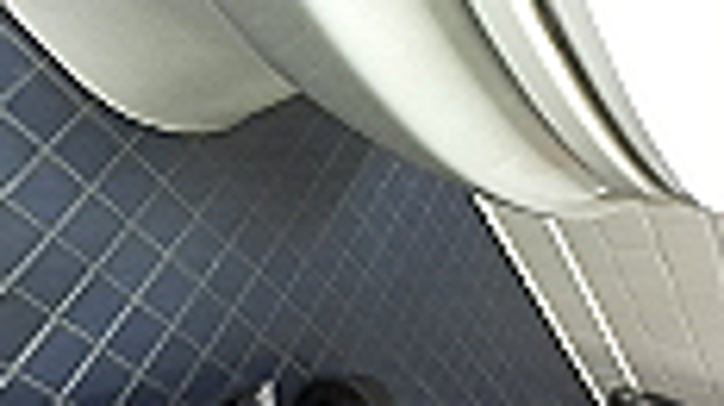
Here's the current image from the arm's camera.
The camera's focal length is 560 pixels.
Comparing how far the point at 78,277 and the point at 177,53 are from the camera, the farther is the point at 78,277.
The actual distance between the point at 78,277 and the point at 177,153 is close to 15.6 centimeters.
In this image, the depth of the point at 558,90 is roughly 19.2 centimeters.
